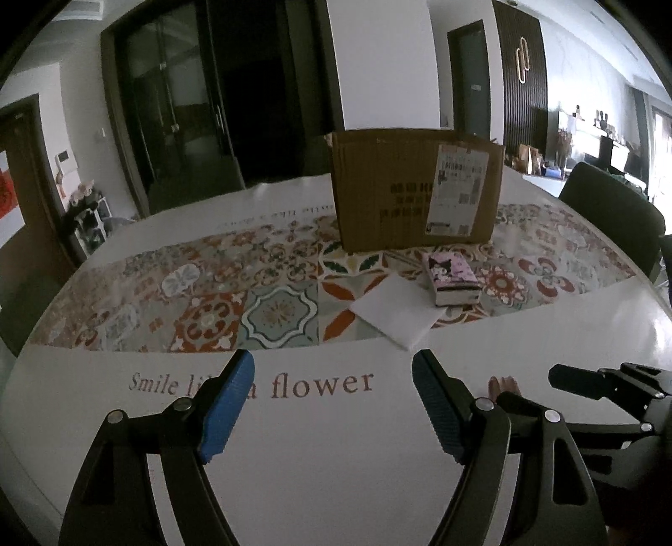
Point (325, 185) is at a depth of 0.615 m.
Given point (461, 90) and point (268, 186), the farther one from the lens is point (461, 90).
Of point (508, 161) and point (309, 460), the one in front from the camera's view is point (309, 460).
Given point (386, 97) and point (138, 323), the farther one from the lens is point (386, 97).
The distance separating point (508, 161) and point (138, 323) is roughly 2.911 m.
